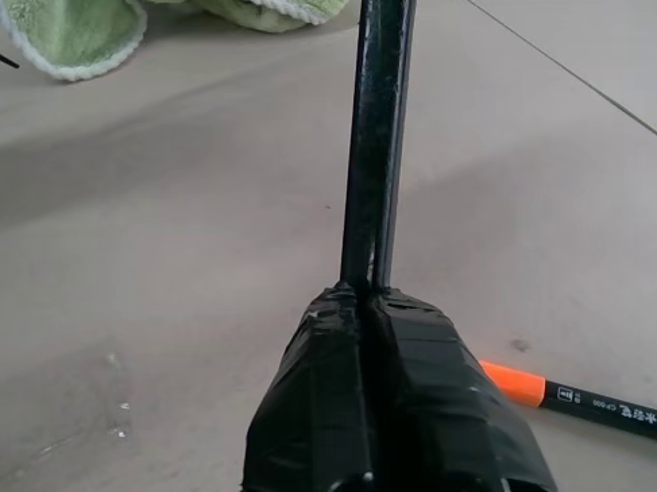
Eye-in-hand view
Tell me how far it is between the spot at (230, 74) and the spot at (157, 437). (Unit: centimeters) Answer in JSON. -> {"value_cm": 24.5}
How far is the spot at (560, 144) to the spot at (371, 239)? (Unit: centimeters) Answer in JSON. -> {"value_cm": 24.6}
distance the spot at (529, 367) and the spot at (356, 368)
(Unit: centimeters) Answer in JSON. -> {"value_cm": 17.5}
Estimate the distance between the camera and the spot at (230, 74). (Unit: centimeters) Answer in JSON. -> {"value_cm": 35.7}
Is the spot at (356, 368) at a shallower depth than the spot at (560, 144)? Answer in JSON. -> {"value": true}
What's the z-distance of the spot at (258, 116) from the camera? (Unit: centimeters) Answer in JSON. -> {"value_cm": 32.8}
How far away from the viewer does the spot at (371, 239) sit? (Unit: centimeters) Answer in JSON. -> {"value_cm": 10.0}
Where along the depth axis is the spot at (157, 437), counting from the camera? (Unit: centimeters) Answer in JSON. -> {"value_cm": 20.3}
